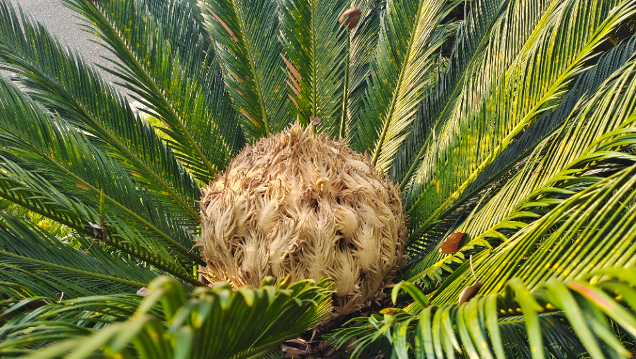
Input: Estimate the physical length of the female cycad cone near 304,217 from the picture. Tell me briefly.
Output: 14.2 in or so.
